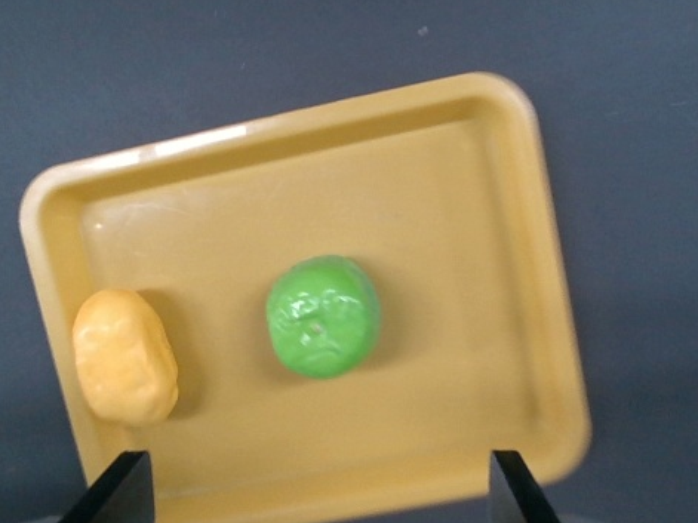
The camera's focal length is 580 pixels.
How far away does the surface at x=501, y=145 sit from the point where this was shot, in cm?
approx. 36.8 centimetres
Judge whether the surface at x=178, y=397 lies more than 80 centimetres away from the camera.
no
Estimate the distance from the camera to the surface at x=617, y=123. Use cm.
approx. 37.7 centimetres
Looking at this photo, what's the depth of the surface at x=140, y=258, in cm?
approx. 39.4 centimetres
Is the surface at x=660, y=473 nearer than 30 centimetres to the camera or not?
no
